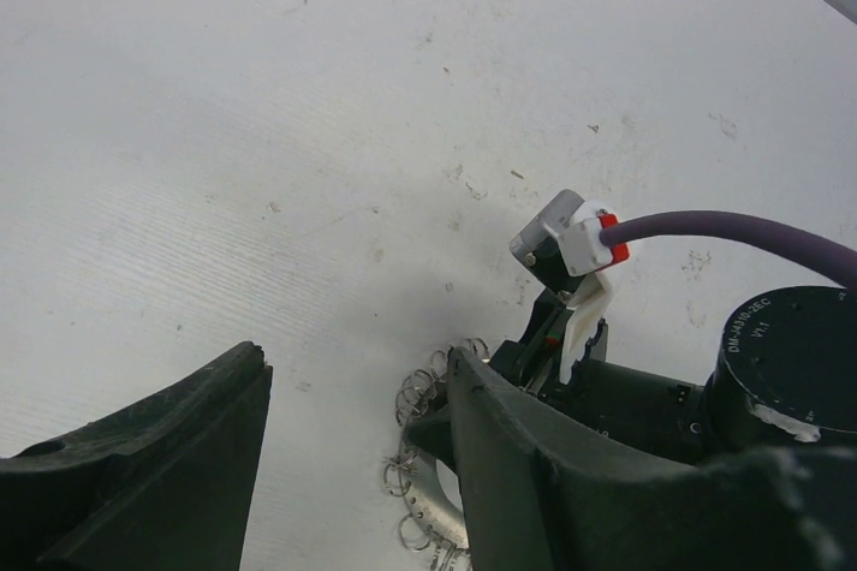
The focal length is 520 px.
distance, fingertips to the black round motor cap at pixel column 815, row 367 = 6 inches
